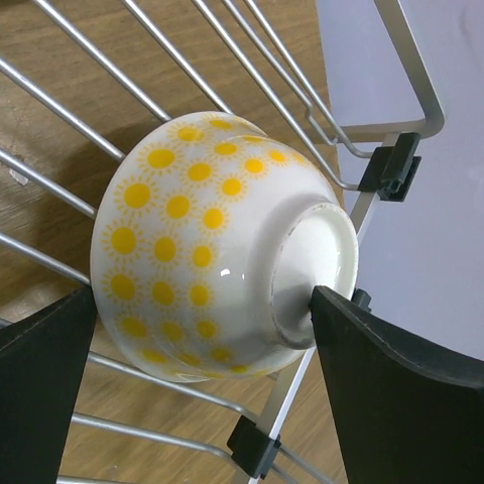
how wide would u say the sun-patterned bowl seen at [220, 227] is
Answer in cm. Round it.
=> ~9 centimeters
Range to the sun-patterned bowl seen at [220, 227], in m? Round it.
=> ~0.12 meters
